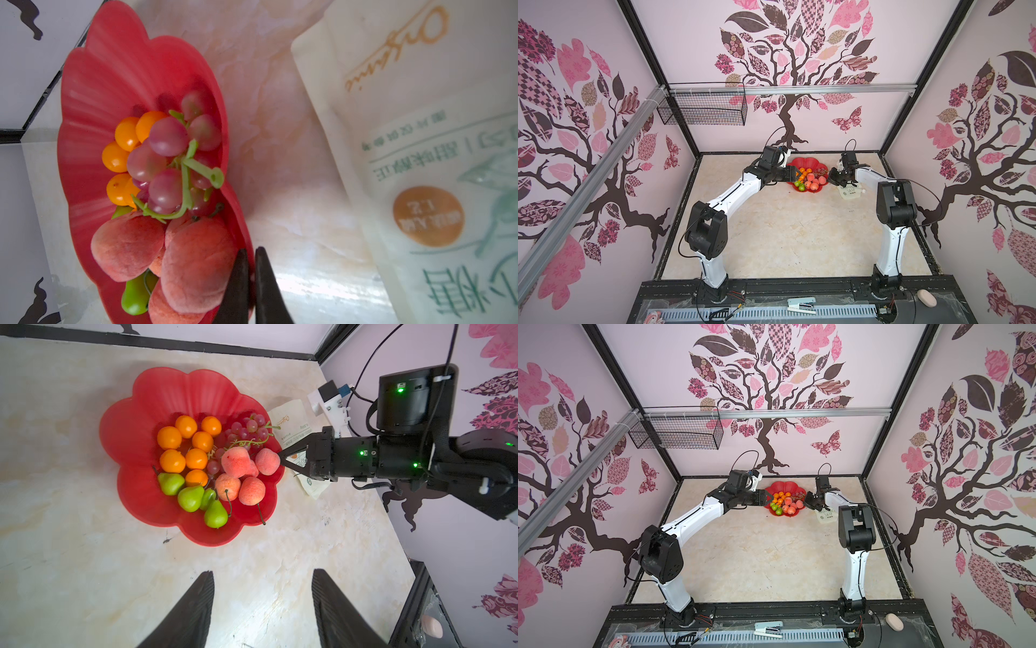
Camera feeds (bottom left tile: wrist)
Let me know whether the peach located at (267, 462) is farther from the camera than 20 cm. True or false?
true
distance camera the fruit bowl located at (145, 408)
Answer in a sentence.
Relative to the camera, the fruit bowl located at (145, 408) sits at a depth of 24.6 cm.
Please tell me the depth of the point at (138, 384) as seen from the camera. Answer in a sentence.
The point at (138, 384) has a depth from the camera of 23.4 cm.
